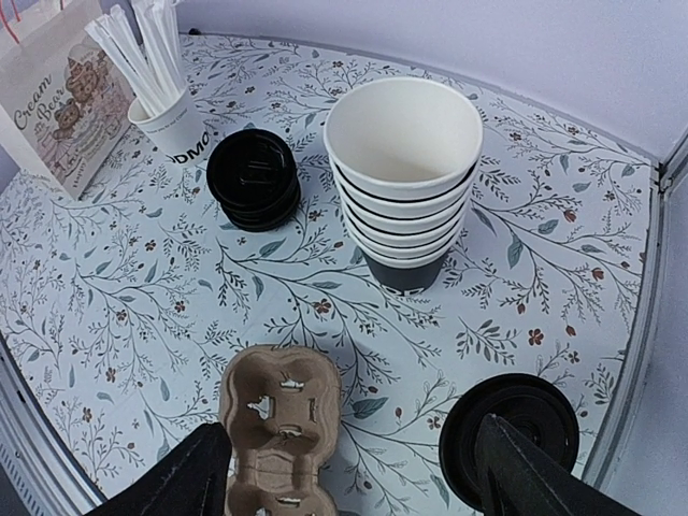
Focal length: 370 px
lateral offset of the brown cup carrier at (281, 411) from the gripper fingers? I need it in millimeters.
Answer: Maybe 60 mm left.
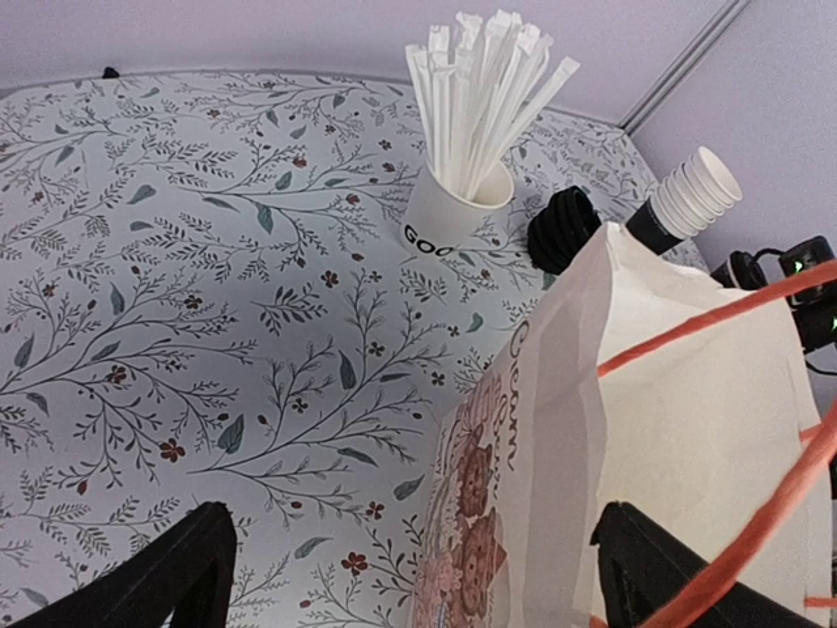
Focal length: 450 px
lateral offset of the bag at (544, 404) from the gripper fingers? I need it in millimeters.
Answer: Maybe 50 mm right.
